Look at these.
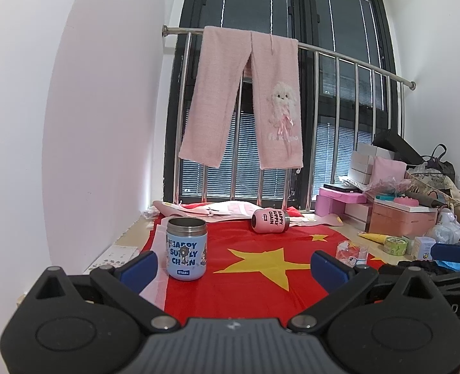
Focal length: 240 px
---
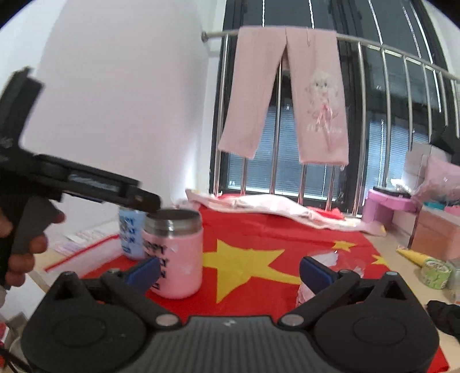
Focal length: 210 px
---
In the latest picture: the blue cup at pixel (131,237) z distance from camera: 13.1 inches
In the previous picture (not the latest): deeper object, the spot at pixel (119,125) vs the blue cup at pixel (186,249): the spot at pixel (119,125)
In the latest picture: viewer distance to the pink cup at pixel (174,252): 9.3 inches
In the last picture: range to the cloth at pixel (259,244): 19.8 inches
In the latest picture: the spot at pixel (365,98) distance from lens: 29.6 inches
